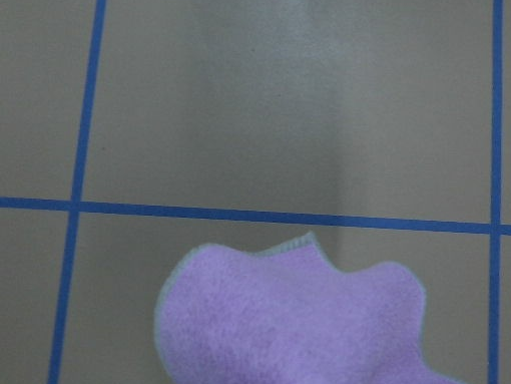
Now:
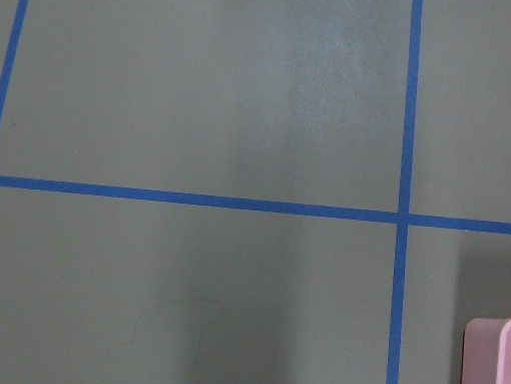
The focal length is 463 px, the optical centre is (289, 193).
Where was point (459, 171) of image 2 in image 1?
out of view
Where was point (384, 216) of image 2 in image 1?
[477, 227]
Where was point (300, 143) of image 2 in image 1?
[393, 159]
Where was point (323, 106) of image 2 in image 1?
[413, 122]
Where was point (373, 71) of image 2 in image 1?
[459, 85]
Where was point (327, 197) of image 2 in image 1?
[422, 210]
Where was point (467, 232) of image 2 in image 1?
out of view
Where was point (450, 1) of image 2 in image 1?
out of view
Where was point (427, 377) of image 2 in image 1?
out of view
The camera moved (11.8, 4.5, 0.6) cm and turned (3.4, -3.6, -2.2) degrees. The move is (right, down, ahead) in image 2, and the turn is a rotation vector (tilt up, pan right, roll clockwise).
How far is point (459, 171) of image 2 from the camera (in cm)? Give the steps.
In image 1: out of view, so can't triangulate
Depth ≈ 42.2 cm
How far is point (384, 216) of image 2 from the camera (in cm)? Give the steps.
In image 1: (477, 227)
Lens distortion: small
Without the rotation = (477, 227) rotated by (-3.4, 3.6, 2.2) degrees = (511, 264)
Shift in x = 511 - 384 = 127 px
Pixels from centre = 511 - 289 = 222 px
Depth = (focal length × move right - pixels from centre × move ahead) / shift = (463 × 11.8 - 222 × 0.6) / 127 = (5463.4 - 133.2) / 127 = 5330.2 / 127 = 42.0 cm
